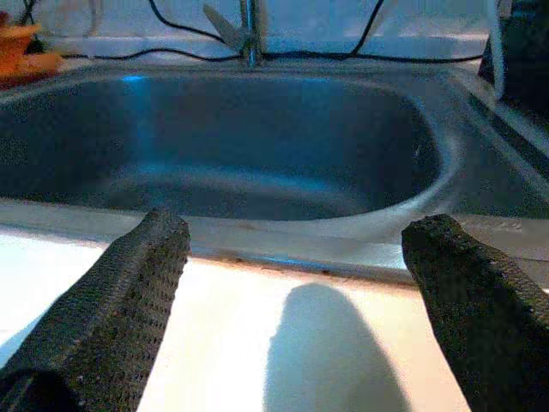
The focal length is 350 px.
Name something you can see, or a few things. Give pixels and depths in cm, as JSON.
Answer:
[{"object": "faucet", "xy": [248, 29], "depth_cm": 47.3}]

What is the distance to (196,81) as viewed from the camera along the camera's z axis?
47.9 cm

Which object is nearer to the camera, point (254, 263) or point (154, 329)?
point (154, 329)

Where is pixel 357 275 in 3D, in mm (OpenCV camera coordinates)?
(33, 28, 129)

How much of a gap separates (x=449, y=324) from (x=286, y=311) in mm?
53

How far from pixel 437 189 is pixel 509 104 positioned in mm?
189

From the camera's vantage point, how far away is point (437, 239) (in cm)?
8.5

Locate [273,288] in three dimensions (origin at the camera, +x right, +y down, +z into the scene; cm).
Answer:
(0.1, 3.2, 12.5)

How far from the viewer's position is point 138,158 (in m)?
0.534

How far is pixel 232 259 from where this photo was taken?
138 millimetres

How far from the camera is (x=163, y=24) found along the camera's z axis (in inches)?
21.23

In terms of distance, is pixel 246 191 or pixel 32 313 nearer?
pixel 32 313

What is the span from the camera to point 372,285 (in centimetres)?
12.5

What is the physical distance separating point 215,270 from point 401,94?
1.059 ft

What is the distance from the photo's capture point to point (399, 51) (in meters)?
0.485

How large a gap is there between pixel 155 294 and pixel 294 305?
2.19 inches

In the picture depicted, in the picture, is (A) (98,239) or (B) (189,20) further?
(B) (189,20)

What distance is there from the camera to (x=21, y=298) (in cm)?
12.5
